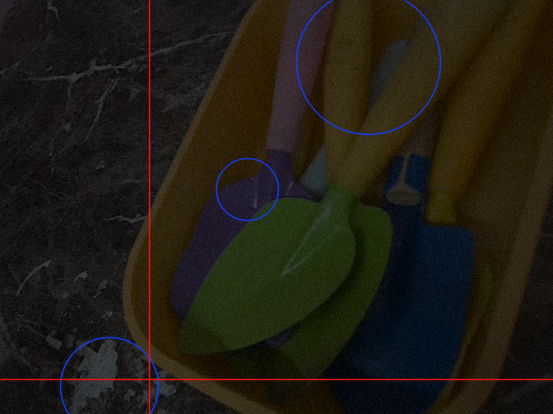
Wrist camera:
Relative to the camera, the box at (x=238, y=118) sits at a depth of 11.4 inches.
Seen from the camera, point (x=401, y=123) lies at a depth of 9.2 inches.
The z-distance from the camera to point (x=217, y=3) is 17.0 inches.
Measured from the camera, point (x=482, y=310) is 8.8 inches away.
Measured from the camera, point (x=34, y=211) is 15.0 inches away.
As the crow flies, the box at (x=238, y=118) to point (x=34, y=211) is 8.7 inches.
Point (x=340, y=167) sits 9.5 inches from the camera.
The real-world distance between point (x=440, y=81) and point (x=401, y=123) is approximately 0.8 inches.
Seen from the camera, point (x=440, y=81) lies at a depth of 9.1 inches.
